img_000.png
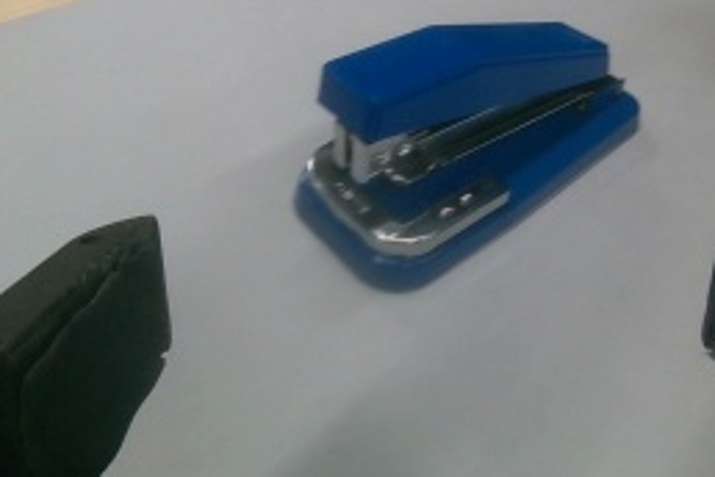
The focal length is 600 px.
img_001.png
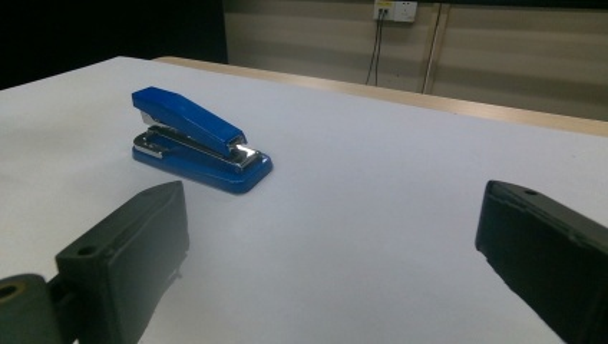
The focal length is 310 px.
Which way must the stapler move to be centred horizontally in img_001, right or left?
right
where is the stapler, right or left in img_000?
right
